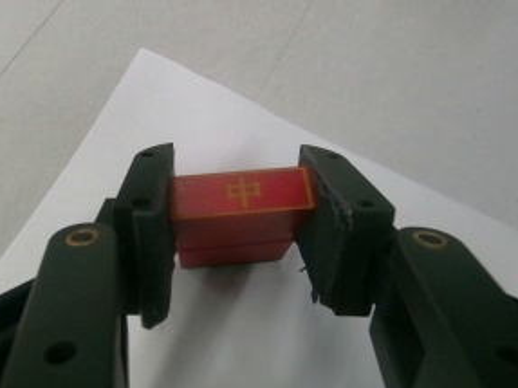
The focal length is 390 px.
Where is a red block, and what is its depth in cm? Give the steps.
Position in the image: (242, 212)
Opposite edges: (174, 222), (311, 211)
Size in pixels = √((311 − 174)² + (222 − 211)²) = 137 px
True size ≈ 3.4 cm
Distance = focal length × true size ÷ size in pixels = 390 × 3.4 ÷ 137 = 9.7 cm
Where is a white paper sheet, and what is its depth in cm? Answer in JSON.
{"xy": [249, 365], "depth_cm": 11.4}
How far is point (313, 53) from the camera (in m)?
0.149
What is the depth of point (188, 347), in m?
0.116
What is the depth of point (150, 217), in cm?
7.9
